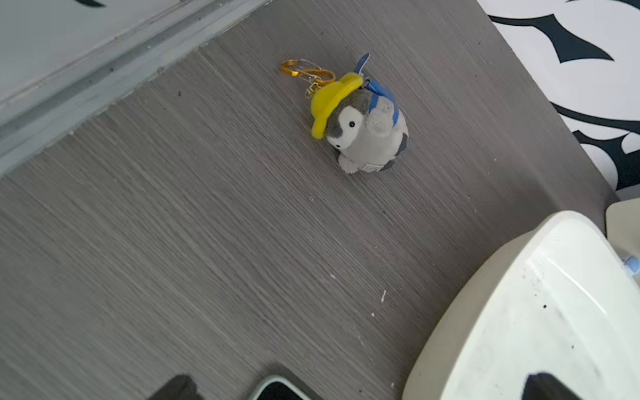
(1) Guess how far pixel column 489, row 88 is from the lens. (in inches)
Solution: 16.9 in, roughly.
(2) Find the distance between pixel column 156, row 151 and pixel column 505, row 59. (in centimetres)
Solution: Looks like 45.0 cm.
